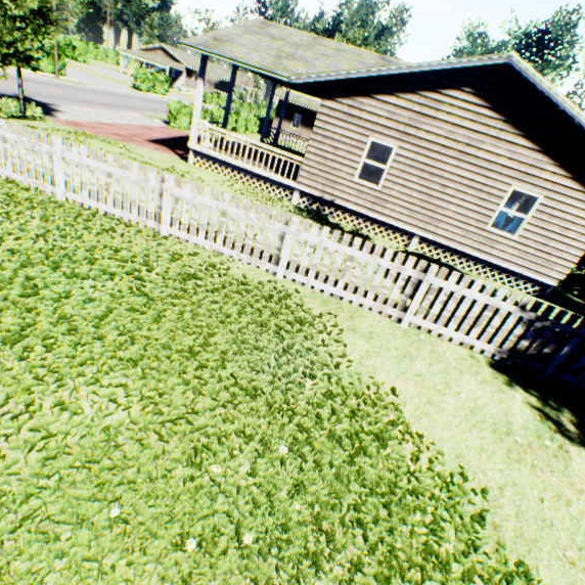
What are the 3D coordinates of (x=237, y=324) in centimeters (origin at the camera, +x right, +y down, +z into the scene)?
(-75, 43, 449)

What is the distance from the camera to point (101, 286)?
4.48 m

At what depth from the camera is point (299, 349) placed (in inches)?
176

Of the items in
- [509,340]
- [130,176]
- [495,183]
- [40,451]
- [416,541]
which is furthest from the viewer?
[495,183]

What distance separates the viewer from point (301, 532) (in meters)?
2.61

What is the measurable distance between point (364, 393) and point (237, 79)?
261ft

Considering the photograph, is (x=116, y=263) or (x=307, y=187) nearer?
(x=116, y=263)

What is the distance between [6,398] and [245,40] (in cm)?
1508

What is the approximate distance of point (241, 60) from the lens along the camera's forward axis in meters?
11.4

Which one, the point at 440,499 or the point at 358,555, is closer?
the point at 358,555

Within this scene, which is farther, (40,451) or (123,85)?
(123,85)

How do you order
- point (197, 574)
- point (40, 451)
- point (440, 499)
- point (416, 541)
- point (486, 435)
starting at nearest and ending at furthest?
point (197, 574) < point (40, 451) < point (416, 541) < point (440, 499) < point (486, 435)

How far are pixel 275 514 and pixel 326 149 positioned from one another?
11972 mm

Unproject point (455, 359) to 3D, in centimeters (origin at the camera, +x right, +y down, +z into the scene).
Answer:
(272, 110, 550)

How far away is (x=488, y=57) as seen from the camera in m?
9.23

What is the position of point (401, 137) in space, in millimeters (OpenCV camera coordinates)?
(3788, -5408, 11222)

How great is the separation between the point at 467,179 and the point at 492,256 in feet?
9.65

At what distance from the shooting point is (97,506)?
2315 millimetres

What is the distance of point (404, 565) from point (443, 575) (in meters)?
0.29

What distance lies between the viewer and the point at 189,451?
285cm

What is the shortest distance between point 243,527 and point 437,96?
40.8 feet

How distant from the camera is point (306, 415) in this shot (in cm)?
352

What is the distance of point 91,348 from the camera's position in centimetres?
357
